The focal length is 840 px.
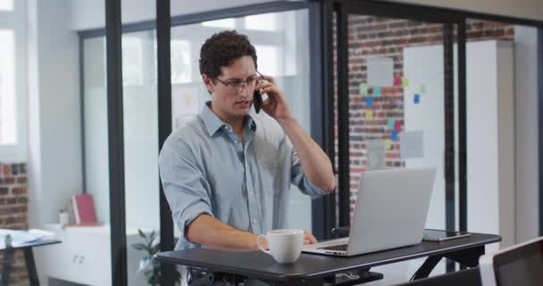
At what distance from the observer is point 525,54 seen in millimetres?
6465

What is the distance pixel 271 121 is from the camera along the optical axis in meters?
2.97

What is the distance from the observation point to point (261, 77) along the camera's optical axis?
2781mm

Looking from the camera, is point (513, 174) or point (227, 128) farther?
point (513, 174)

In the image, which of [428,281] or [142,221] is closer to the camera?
[428,281]

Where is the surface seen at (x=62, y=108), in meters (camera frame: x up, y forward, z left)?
(0.14, 3.55, 0.88)

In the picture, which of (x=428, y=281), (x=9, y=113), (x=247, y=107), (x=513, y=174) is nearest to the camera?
(x=428, y=281)

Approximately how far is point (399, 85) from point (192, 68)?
1614 mm

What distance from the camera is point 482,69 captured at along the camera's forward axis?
6.24 meters

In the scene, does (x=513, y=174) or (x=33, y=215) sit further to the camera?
(x=513, y=174)

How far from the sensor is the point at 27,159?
3.45 metres

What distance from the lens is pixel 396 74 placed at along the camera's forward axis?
5082mm

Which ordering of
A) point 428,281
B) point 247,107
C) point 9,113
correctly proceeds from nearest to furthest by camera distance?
point 428,281 → point 247,107 → point 9,113

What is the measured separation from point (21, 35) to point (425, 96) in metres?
2.75

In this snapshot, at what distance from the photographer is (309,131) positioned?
462cm

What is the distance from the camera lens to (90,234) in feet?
12.1

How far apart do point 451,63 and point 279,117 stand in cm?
297

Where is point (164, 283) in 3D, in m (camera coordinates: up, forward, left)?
(-0.65, 3.93, 0.50)

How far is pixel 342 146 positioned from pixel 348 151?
7cm

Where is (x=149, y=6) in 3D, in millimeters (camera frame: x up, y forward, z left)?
(617, 3824, 552)

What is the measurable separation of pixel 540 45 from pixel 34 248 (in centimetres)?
438

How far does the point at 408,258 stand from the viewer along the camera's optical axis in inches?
90.0

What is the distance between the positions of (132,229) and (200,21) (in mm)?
1034
